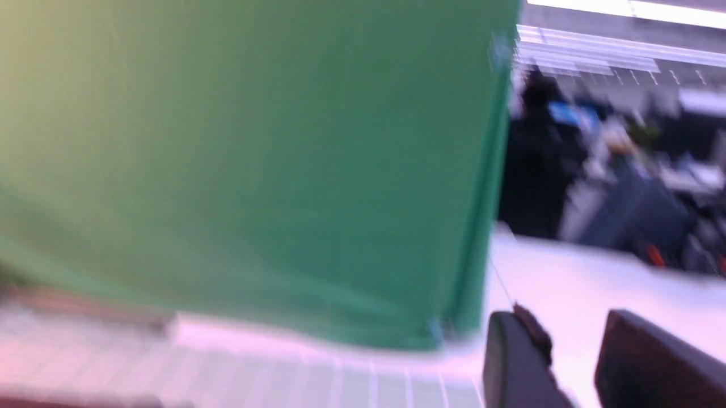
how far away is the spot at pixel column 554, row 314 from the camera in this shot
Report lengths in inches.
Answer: The depth is 33.7 inches.
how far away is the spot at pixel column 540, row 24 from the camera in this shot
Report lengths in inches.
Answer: The depth is 147.9 inches.
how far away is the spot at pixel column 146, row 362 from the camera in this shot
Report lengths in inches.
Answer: The depth is 22.5 inches.
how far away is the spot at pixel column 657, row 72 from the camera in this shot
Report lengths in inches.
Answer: The depth is 146.0 inches.
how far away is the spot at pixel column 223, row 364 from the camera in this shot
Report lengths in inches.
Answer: The depth is 23.2 inches.
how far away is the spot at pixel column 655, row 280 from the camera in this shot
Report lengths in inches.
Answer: The depth is 42.1 inches.
